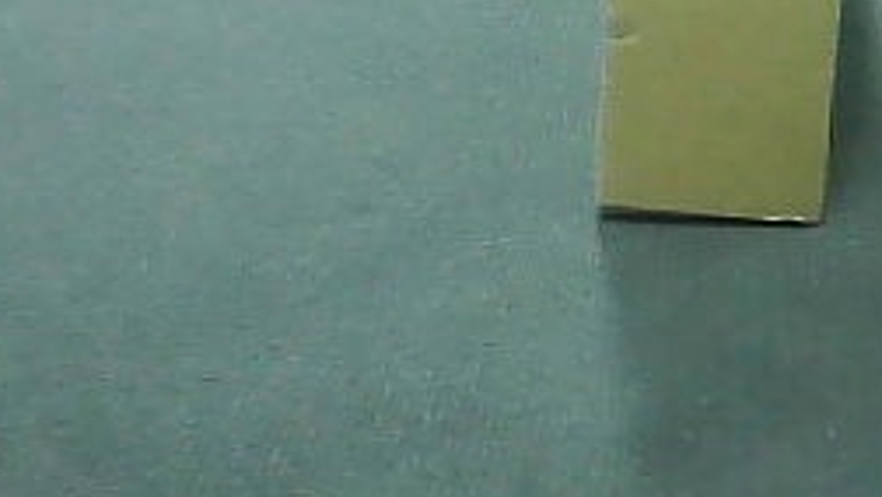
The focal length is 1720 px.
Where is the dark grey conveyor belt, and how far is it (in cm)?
(82, 85), 52.8 cm
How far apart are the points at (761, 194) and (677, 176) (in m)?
0.020
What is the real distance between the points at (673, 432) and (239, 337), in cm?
10.4
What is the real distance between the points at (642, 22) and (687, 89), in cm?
1.9
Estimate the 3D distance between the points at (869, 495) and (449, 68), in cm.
25.7
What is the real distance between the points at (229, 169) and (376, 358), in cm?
11.5
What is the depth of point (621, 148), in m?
0.404
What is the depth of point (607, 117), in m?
0.402
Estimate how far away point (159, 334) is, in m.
0.381
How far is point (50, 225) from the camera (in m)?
0.433
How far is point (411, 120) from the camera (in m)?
0.496
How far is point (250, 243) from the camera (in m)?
0.423
